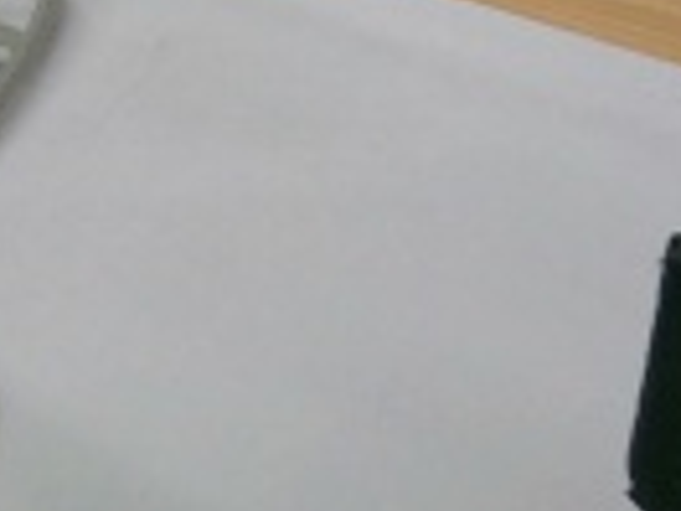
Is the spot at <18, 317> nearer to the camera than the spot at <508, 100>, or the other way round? the spot at <18, 317>
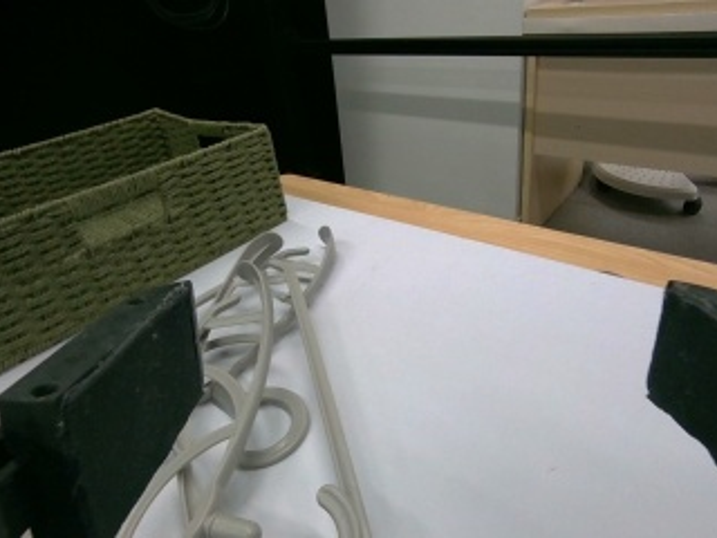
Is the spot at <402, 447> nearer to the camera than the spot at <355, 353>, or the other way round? the spot at <402, 447>
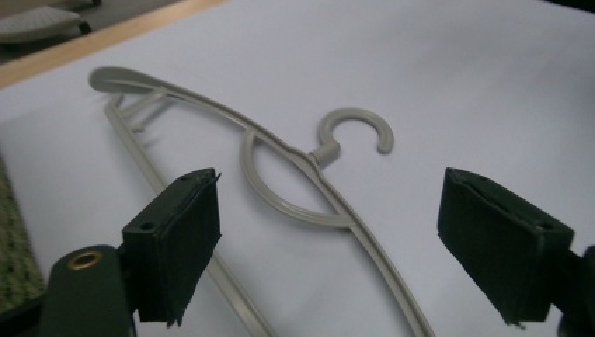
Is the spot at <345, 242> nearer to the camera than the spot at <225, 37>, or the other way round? the spot at <345, 242>
